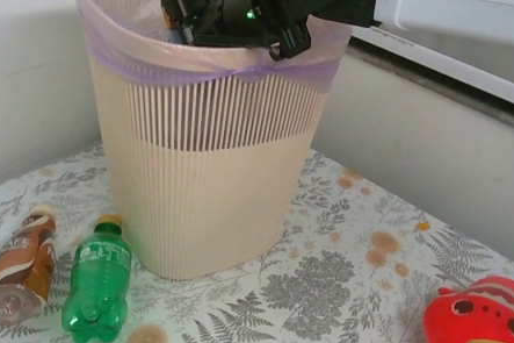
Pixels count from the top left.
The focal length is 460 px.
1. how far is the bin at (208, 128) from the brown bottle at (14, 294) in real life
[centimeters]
25.2 cm
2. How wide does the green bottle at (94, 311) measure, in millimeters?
57 mm
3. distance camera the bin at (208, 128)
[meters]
0.412 m
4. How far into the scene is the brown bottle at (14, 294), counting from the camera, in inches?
17.4 in
